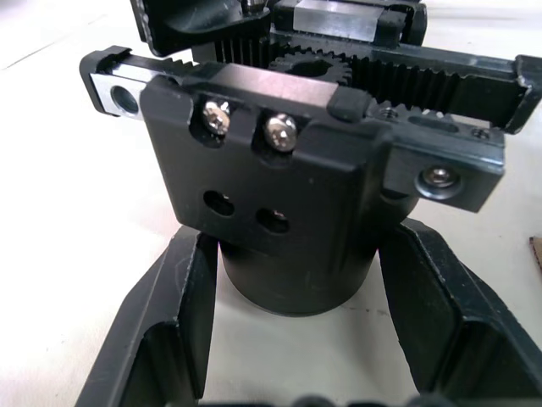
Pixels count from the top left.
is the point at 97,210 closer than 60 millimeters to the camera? no
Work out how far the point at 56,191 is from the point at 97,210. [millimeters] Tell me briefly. Close to 23 millimeters.
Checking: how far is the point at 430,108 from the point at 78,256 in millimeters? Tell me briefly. Roughly 111 millimeters in a straight line.
